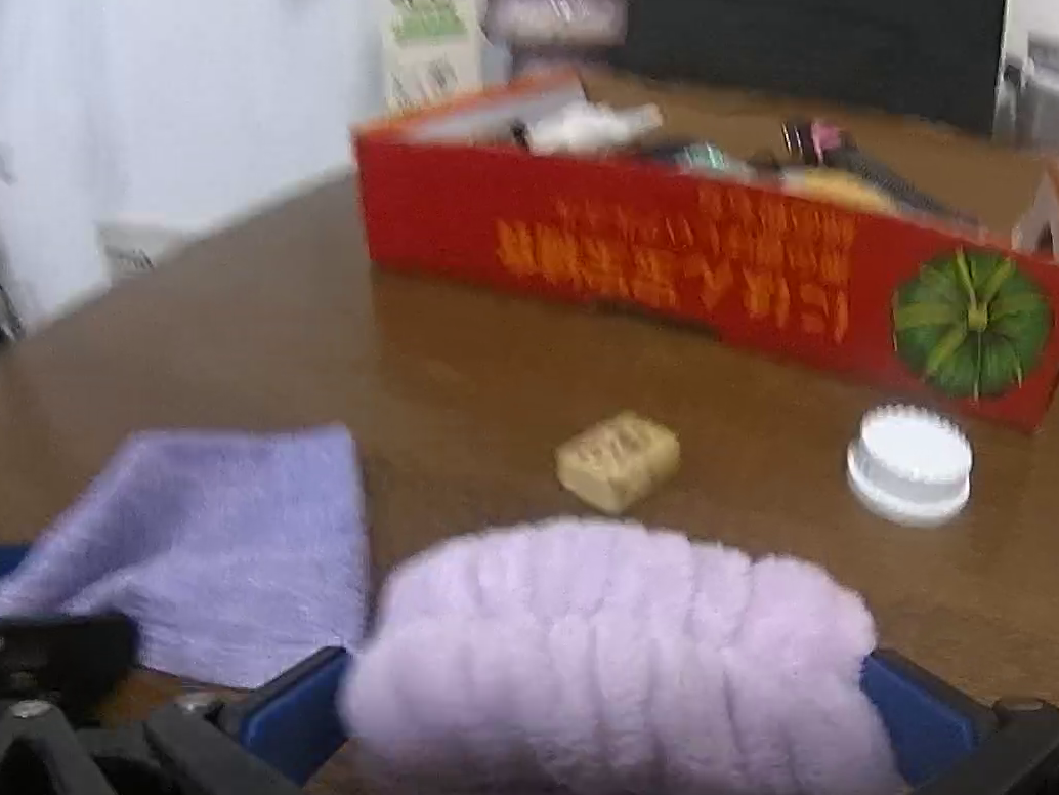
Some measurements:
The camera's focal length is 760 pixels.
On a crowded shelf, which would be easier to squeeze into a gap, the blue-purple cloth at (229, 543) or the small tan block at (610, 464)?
the small tan block

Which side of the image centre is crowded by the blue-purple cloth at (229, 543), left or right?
left

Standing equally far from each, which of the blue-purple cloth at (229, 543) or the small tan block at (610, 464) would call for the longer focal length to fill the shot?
the small tan block

